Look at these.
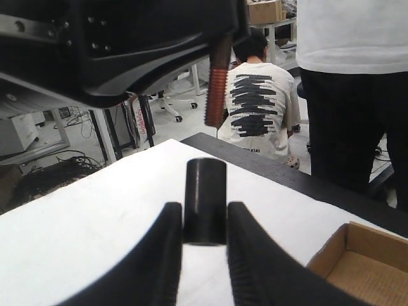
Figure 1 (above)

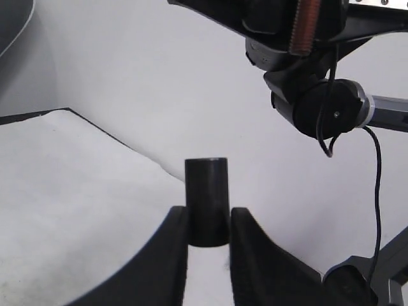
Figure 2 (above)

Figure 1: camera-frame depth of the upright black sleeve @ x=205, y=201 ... 11.5 cm.
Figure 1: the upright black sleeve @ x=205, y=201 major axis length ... 3.2 cm.
